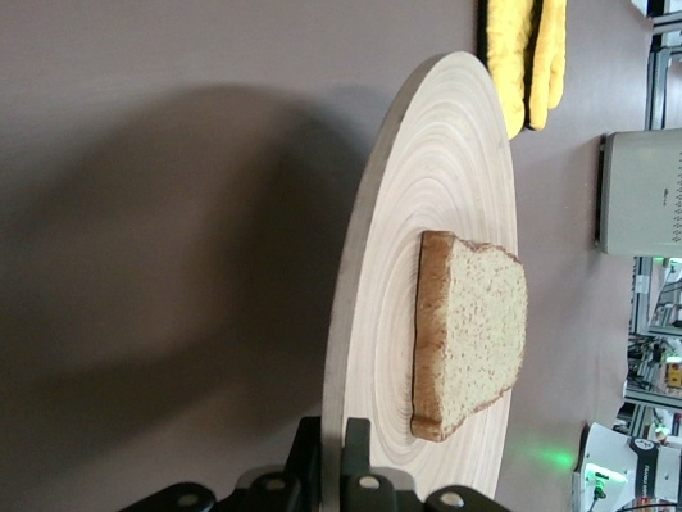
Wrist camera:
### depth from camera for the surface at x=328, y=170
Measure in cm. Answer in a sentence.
Measured from the camera, the surface at x=328, y=170 is 30.2 cm away.

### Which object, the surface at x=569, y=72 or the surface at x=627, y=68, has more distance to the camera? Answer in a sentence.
Depth comparison of the surface at x=569, y=72 and the surface at x=627, y=68: the farther is the surface at x=627, y=68.

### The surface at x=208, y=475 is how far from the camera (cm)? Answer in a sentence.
From the look of it, the surface at x=208, y=475 is 24.1 cm from the camera.

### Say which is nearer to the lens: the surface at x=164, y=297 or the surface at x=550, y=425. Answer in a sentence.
Between the surface at x=164, y=297 and the surface at x=550, y=425, the lens is nearest to the surface at x=164, y=297.

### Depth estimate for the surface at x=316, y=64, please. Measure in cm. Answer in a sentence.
Relative to the camera, the surface at x=316, y=64 sits at a depth of 28.7 cm.

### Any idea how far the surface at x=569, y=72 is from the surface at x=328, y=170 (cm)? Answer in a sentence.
The straight-line distance between the surface at x=569, y=72 and the surface at x=328, y=170 is 60.4 cm.

